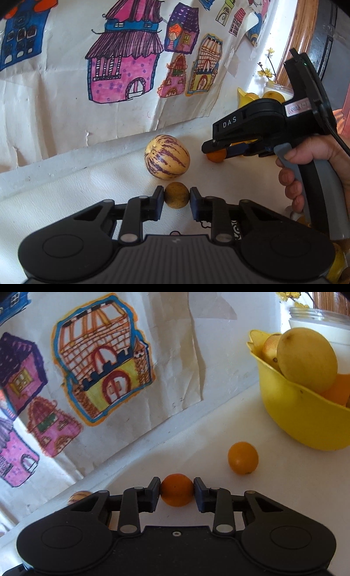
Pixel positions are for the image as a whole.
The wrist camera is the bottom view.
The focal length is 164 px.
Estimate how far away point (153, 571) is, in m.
0.036
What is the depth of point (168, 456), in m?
0.201
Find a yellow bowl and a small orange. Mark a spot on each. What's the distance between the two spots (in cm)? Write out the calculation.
Yellow bowl: pixel (306, 425), depth: about 12.7 cm
Small orange: pixel (177, 493), depth: about 12.9 cm
Difference across the image: about 14.4 cm
Depth difference = 12.9 - 12.7 = 0.2 cm
Straight-line distance = sqrt(difference across the image^2 + depth difference^2) = sqrt(14.4^2 + 0.2^2) = 14.4 cm
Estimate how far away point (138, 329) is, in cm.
11.3
